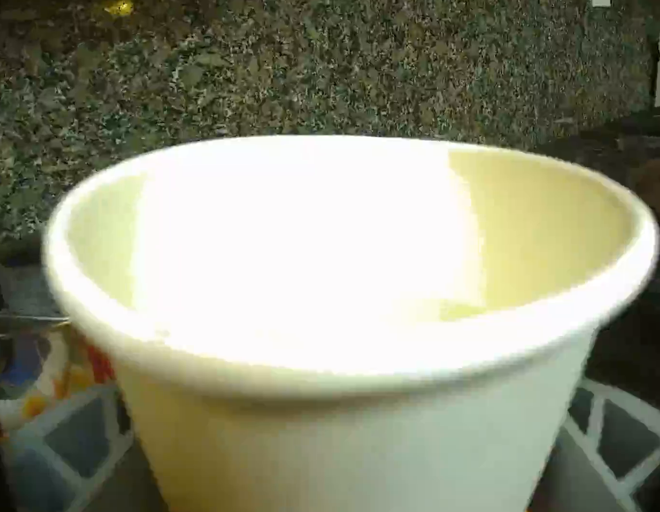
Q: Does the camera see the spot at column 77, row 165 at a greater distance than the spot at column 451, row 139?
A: No
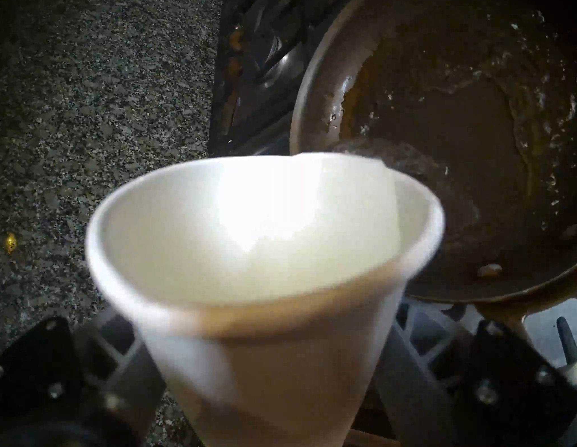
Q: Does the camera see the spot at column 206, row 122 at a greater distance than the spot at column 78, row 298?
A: Yes
